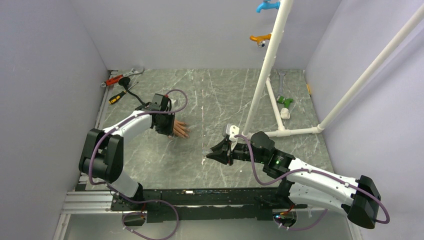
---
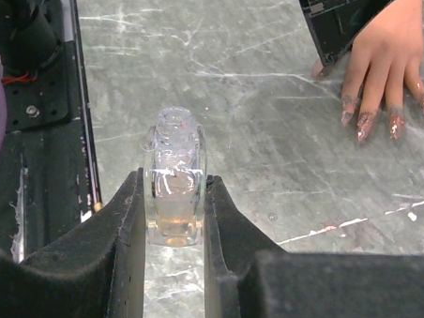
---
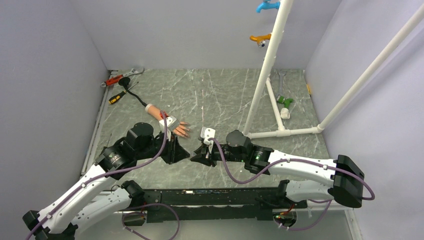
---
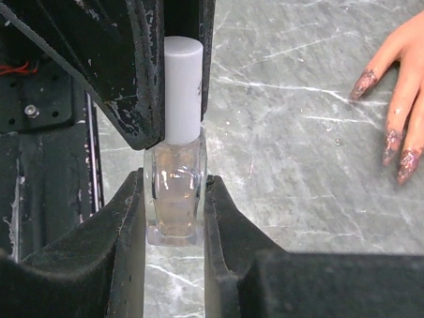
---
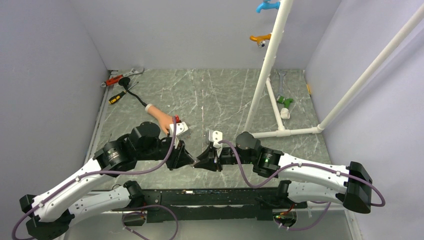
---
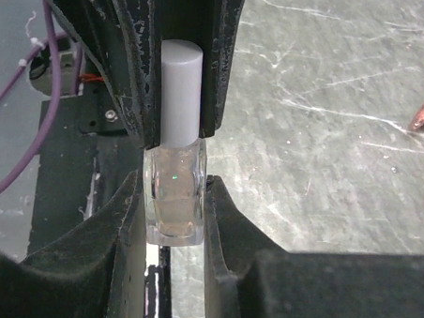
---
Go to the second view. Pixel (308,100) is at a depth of 41.1 centimeters.
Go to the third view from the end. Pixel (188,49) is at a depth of 11.1 centimeters.
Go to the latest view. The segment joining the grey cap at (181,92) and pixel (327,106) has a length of 32.5 centimeters.
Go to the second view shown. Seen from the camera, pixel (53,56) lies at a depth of 43.5 centimeters.
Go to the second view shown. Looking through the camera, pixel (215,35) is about 46.0 centimeters away.
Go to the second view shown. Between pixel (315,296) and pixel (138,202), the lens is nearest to pixel (315,296).
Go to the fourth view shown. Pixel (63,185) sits 34.7 centimeters from the camera.
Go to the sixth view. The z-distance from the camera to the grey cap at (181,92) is 11.4 centimeters.
